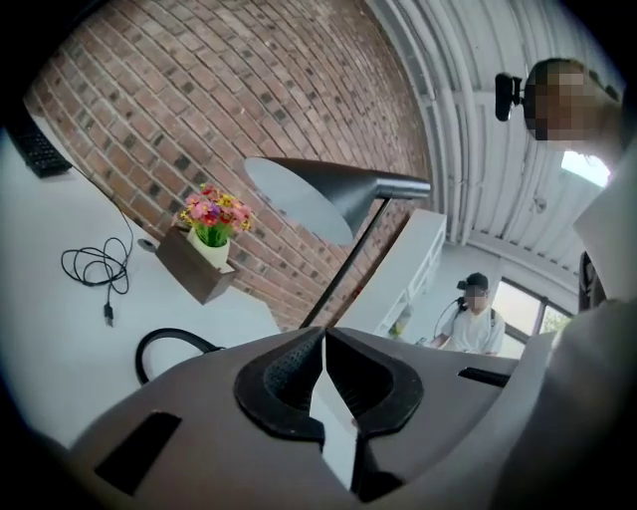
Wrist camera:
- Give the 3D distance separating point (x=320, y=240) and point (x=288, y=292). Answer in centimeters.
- About 30.0cm
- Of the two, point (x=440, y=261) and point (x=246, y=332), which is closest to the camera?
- Point (x=246, y=332)
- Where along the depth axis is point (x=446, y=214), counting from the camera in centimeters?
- About 153.3cm
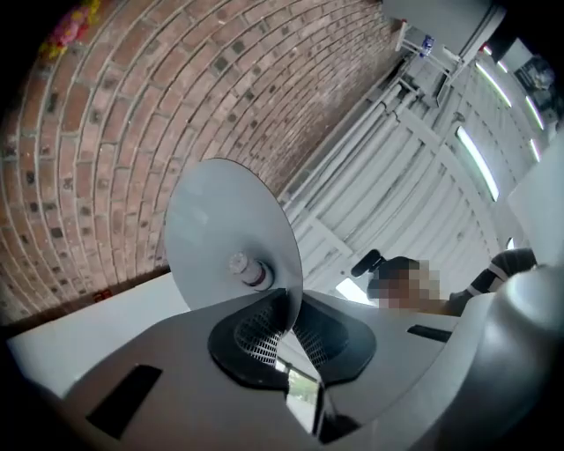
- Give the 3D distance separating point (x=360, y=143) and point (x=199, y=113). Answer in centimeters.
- About 141.1cm
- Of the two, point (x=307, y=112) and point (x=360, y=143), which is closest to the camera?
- Point (x=307, y=112)
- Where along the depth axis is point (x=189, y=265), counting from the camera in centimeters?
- About 13.7cm
